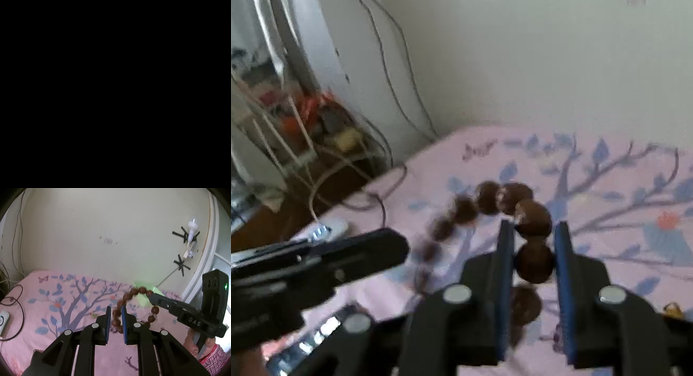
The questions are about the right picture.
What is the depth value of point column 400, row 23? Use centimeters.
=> 66.3 cm from the camera.
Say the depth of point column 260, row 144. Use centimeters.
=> Depth: 68.1 cm.
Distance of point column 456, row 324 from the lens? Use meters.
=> 0.072 m, roughly.
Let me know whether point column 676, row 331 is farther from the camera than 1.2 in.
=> yes
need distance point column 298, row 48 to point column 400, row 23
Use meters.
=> roughly 0.483 m
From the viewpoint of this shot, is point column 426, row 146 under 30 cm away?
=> no
